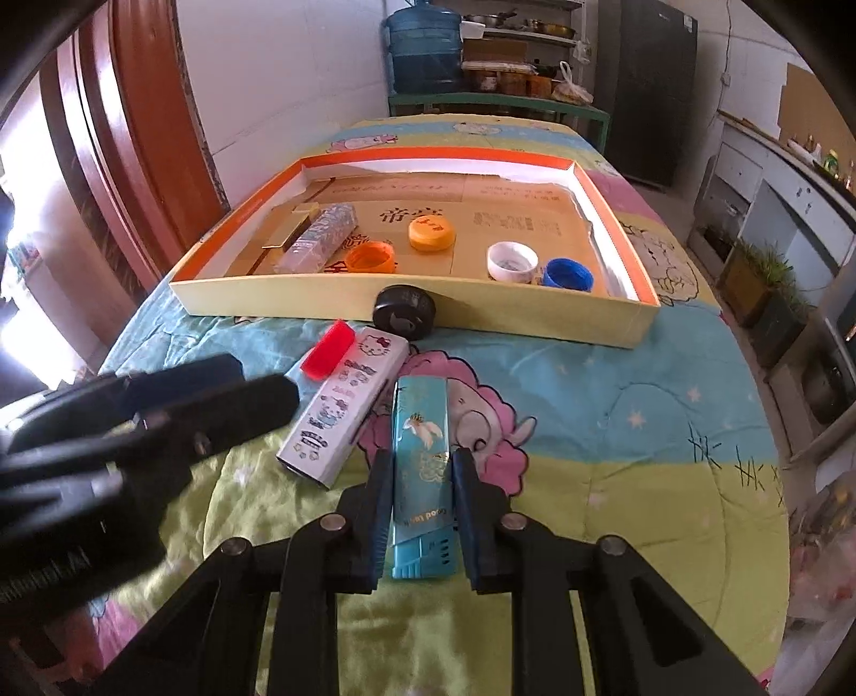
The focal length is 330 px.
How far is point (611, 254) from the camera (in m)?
0.19
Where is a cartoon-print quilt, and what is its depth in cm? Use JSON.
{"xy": [649, 445], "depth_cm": 12.4}
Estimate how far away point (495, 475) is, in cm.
12.3
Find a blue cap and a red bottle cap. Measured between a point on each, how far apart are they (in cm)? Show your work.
Blue cap: at (566, 274), depth ≈ 18.0 cm
Red bottle cap: at (340, 337), depth ≈ 14.3 cm
Offset across the image ≈ 13.1 cm
Depth offset = 18.0 − 14.3 = 3.7 cm
Total distance = √(offset across the image² + depth offset²) = √(13.1² + 3.7²) = 13.6 cm
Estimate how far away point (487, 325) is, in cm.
16.2
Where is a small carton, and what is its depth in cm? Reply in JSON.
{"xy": [319, 443], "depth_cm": 12.4}
